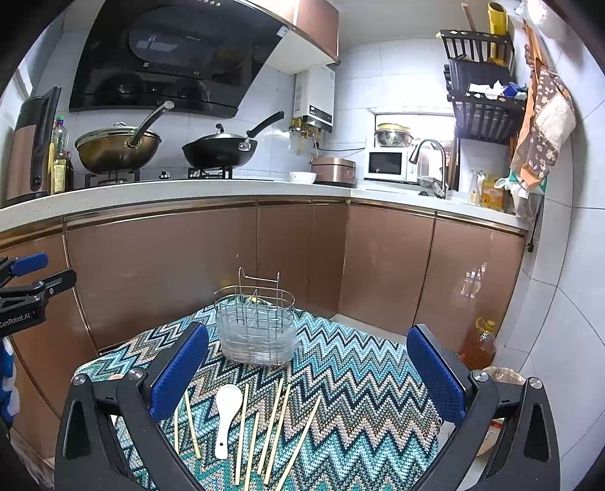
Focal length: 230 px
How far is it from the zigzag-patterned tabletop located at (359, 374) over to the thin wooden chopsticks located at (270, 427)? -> Approx. 20.0 cm.
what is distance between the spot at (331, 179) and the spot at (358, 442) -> Approx. 149.2 cm.
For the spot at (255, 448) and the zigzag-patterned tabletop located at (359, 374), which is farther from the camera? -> The zigzag-patterned tabletop located at (359, 374).
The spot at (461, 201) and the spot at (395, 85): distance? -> Approx. 100.8 cm.
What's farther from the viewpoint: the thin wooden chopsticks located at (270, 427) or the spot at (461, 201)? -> The spot at (461, 201).
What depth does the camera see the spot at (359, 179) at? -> Approx. 168.6 cm.
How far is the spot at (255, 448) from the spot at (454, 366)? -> Approx. 29.9 cm.
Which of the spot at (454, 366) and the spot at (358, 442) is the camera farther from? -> The spot at (358, 442).
